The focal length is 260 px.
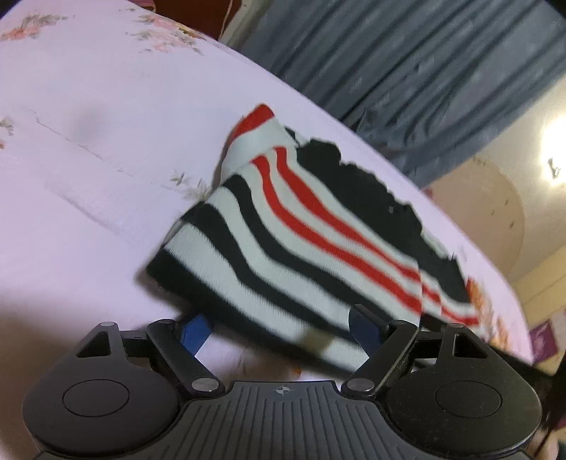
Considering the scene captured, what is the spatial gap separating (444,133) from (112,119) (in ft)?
5.24

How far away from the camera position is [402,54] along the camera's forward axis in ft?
3.41

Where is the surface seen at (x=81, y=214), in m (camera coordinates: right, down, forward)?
(-0.101, -0.016, 0.102)

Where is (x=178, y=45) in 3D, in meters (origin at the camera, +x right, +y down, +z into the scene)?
(-0.143, -0.270, 0.259)

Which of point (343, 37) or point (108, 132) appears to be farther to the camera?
point (343, 37)

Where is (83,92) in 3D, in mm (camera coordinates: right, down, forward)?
(-154, -118, 132)

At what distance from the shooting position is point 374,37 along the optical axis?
1.00 m

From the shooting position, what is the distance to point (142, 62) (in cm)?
19.2

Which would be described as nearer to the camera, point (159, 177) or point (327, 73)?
point (159, 177)

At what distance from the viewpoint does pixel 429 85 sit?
109.9cm

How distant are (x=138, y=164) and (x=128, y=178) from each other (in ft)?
0.04

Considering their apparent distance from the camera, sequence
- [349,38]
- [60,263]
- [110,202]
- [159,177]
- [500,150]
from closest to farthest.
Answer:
1. [60,263]
2. [110,202]
3. [159,177]
4. [349,38]
5. [500,150]

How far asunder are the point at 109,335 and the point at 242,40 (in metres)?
1.59

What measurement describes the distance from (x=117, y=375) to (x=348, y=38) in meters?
1.54

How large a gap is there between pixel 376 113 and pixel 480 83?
68.6cm

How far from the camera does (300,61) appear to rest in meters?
1.17

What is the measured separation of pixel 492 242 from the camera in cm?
175.2

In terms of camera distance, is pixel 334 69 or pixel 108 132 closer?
pixel 108 132

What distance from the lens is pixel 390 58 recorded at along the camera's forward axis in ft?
3.52

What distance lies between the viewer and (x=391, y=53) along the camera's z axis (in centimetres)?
105.0

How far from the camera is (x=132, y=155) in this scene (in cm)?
13.5

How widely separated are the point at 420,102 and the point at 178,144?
1490 mm

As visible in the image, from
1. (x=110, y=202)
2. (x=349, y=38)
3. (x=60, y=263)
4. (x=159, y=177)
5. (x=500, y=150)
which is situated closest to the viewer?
(x=60, y=263)
